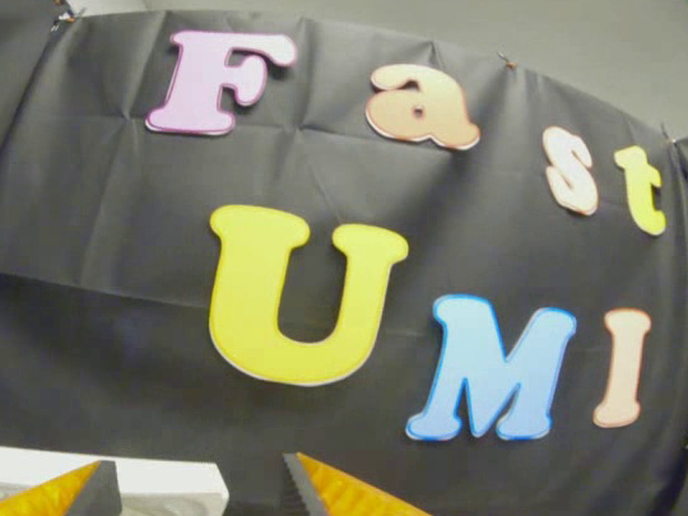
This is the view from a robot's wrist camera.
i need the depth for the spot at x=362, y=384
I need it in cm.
72.5 cm
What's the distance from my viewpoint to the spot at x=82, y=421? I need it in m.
0.596 m
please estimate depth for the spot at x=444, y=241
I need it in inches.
31.5 in
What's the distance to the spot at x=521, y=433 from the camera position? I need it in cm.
72.1 cm
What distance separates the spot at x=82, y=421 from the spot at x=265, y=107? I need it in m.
0.839 m
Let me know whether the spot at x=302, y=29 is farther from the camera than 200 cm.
no
